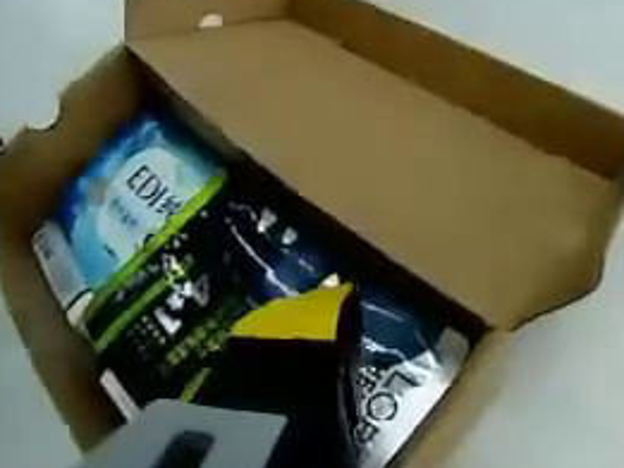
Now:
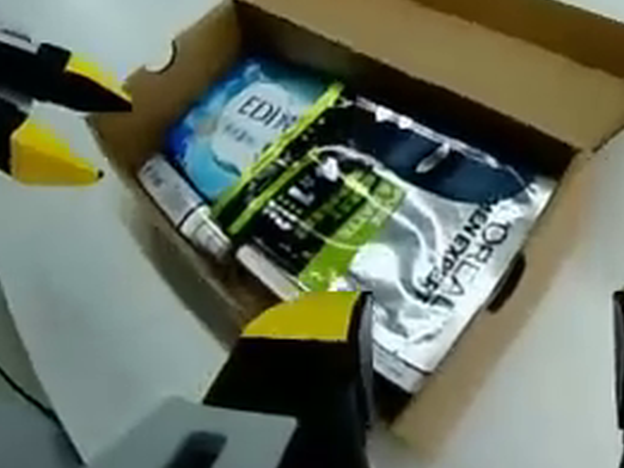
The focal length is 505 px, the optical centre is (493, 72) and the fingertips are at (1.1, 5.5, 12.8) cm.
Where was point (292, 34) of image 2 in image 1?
[177, 99]
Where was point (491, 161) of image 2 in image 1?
[388, 307]
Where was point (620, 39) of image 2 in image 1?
[587, 122]
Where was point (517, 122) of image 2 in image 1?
[417, 278]
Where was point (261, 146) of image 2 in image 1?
[143, 235]
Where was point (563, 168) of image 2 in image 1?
[475, 336]
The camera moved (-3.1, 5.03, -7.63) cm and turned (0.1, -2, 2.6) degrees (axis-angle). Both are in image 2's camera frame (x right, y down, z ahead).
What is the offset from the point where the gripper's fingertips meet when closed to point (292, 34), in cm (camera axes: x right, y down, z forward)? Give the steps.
Match in image 1: (177, 99)
Lens distortion: too large to triangulate
Depth: about 32.9 cm
Right of the camera: about -13.9 cm
Down from the camera: about -2.6 cm
Offset = (right, down, depth) - fingertips = (-13.9, -2.6, 32.9) - (1.1, 5.5, 12.8) = (-15.0, -8.1, 20.1) cm
Would closing now pinch that exact spot? no
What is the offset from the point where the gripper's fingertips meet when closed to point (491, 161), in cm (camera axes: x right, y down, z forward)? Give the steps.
Match in image 1: (388, 307)
Lens distortion: too large to triangulate
Depth: about 26.5 cm
Right of the camera = (x - centre x) * depth / focal length = (491 - 493) * 26.5 / 505 = -0.1 cm
Down from the camera = (y - centre y) * depth / focal length = (161 - 72) * 26.5 / 505 = 4.7 cm
Offset = (right, down, depth) - fingertips = (-0.1, 4.7, 26.5) - (1.1, 5.5, 12.8) = (-1.2, -0.8, 13.7) cm
Would closing now pinch that exact spot? no
